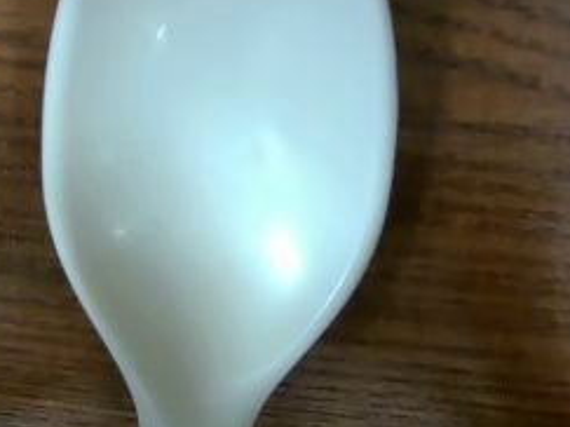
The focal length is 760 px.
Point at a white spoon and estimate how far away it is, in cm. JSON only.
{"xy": [224, 80], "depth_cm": 6.5}
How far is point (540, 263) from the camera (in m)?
0.082
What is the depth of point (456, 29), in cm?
7.2
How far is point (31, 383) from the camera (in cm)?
9.6
